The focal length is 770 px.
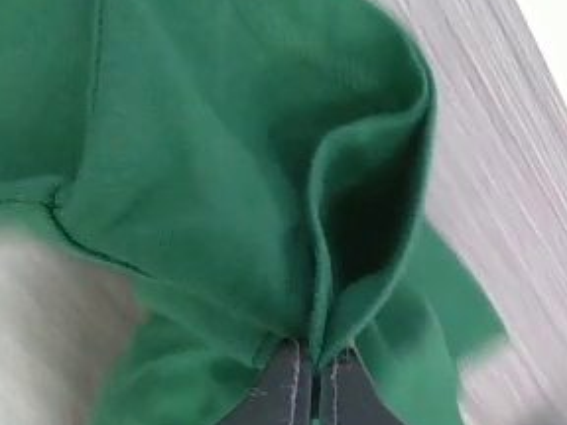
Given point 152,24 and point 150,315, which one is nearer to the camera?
point 152,24

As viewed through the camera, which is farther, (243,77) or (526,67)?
(526,67)

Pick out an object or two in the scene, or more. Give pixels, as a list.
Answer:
- green t-shirt (235, 166)

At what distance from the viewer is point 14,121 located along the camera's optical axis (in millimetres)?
259

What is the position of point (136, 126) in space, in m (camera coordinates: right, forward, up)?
(-0.040, 0.219, 0.023)

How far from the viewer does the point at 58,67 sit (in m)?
0.263

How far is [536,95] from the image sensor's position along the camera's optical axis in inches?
14.98

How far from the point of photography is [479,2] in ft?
1.165

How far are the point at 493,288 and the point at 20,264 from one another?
228 mm

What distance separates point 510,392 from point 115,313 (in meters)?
0.223

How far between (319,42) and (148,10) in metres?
0.051

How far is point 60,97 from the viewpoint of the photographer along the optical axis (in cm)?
26.3

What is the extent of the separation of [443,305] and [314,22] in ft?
0.481

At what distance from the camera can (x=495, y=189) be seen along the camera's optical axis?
0.376 metres

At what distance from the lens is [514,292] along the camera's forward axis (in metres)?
0.393

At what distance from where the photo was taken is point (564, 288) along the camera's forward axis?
1.347 feet

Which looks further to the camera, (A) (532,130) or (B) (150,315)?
(A) (532,130)

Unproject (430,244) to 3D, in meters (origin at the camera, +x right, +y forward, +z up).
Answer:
(0.065, 0.337, -0.015)
